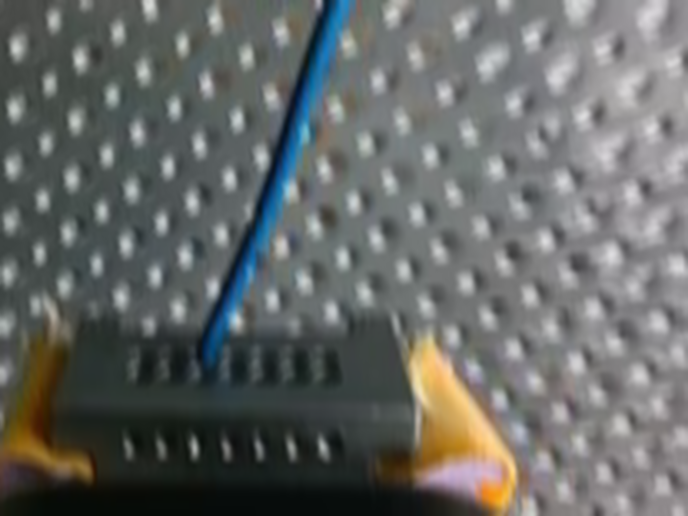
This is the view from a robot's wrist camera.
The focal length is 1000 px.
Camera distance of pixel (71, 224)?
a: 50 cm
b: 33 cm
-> b: 33 cm
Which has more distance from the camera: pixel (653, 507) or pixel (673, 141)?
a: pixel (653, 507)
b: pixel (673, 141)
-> a: pixel (653, 507)
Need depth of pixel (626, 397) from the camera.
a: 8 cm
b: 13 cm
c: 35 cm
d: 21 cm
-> c: 35 cm
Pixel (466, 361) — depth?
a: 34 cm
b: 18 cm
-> a: 34 cm
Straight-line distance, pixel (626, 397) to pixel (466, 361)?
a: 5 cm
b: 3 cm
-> a: 5 cm
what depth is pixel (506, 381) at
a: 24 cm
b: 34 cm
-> b: 34 cm
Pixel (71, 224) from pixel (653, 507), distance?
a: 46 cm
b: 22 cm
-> b: 22 cm
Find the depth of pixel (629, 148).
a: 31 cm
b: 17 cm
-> a: 31 cm
